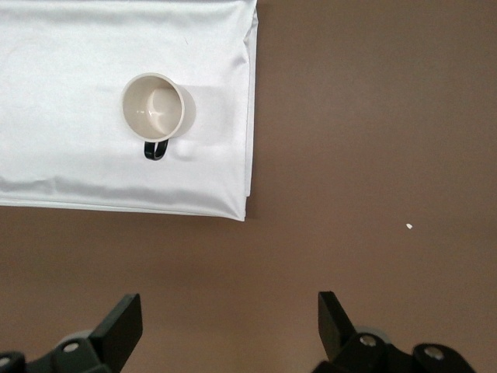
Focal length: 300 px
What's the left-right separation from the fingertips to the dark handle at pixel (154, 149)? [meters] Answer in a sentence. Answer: To line the gripper up with the dark handle at pixel (154, 149), it needs to move 0.142m left.
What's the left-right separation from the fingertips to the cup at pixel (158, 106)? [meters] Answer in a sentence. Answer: To line the gripper up with the cup at pixel (158, 106), it needs to move 0.141m left.
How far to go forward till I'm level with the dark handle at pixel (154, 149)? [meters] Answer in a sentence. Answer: Projected onto the approach axis, the distance from the fingertips to the dark handle at pixel (154, 149) comes to 0.337m.
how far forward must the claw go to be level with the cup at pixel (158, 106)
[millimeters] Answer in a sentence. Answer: Moving straight along its axis, the tool tip reaches the level of the cup at pixel (158, 106) after 362mm.
